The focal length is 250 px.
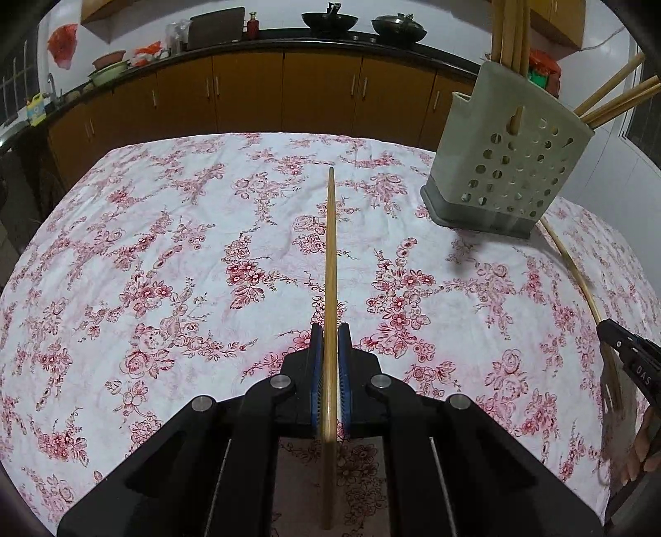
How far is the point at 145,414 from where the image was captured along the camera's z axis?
8.8 centimetres

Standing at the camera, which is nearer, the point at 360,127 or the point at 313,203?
the point at 313,203

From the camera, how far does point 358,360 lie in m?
0.087

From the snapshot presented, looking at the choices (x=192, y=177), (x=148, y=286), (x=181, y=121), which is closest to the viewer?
(x=148, y=286)

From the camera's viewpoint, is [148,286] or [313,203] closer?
[148,286]

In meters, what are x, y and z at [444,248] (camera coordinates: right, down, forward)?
(0.089, -0.016, 0.184)

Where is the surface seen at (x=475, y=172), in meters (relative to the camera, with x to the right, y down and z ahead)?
(0.111, -0.073, 0.162)

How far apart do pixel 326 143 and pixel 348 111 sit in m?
1.080

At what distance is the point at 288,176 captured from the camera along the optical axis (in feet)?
0.741

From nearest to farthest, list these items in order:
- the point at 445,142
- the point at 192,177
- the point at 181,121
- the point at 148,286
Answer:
the point at 148,286 → the point at 445,142 → the point at 192,177 → the point at 181,121

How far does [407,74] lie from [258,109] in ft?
2.571

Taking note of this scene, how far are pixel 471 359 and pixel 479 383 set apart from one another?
16 millimetres

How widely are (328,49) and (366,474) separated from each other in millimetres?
1376

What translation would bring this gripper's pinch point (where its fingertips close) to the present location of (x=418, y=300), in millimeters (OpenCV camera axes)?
(55, -15, 20)

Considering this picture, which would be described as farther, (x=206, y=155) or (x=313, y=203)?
(x=206, y=155)

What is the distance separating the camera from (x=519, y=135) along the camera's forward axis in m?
0.128

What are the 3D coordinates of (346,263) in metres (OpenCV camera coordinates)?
(0.011, -0.003, 0.165)

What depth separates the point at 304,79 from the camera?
100.0 centimetres

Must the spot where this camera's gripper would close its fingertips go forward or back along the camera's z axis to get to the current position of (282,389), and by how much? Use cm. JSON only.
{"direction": "back", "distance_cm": 5.8}

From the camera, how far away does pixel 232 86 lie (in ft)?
3.268

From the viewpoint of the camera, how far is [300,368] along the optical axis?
85 millimetres

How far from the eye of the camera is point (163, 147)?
0.267 metres

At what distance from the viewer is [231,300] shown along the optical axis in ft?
0.455

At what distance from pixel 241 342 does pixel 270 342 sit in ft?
0.052

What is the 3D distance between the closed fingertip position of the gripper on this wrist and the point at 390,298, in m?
0.045

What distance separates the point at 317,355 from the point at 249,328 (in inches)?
2.09

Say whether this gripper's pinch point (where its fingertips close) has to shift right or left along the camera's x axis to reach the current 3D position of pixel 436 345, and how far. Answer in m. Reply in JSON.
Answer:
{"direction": "right", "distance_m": 0.061}
